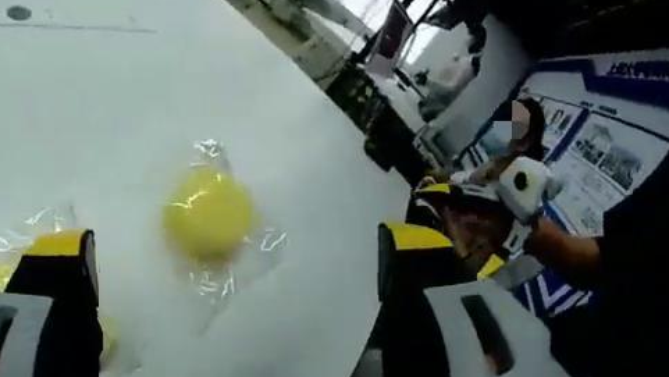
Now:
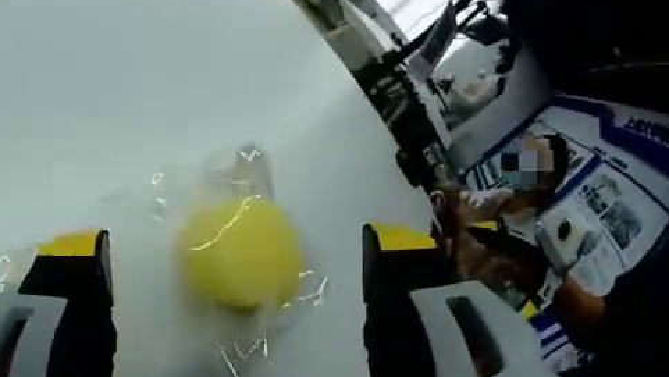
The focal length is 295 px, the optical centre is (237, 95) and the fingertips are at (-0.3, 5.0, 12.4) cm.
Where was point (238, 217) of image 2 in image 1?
[202, 192]
